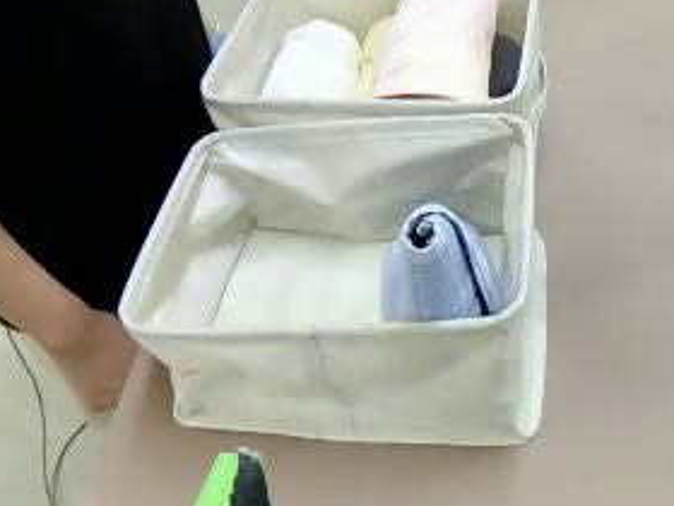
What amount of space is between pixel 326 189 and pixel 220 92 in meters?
0.142

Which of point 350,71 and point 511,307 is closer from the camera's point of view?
point 511,307

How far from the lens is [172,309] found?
0.680 meters

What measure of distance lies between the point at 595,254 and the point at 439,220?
0.899 feet

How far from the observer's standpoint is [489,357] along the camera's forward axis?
536 millimetres

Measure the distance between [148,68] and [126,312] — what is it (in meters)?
0.289

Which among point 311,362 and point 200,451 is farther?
point 200,451

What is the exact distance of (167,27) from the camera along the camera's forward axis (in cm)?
81.8

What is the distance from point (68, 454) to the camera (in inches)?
68.51

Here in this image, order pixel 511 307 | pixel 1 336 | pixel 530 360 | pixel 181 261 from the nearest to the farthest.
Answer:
pixel 511 307
pixel 530 360
pixel 181 261
pixel 1 336

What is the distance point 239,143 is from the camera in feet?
2.375

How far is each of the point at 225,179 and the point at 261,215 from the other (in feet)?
0.182

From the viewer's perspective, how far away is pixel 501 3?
32.56 inches

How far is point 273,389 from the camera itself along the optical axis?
0.604m

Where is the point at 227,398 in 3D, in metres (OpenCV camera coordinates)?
(-0.082, 0.106, 0.630)

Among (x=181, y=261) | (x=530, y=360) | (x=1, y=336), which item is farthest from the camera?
(x=1, y=336)

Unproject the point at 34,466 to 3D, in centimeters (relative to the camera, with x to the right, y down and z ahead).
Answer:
(-64.8, 44.4, 173.9)

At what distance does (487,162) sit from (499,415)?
0.212 m

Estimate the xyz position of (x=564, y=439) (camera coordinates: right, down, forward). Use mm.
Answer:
(162, 136, 604)

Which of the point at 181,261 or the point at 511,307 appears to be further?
the point at 181,261

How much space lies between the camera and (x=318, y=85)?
817 mm

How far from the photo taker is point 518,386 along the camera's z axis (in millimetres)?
571

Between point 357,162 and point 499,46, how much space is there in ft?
0.757
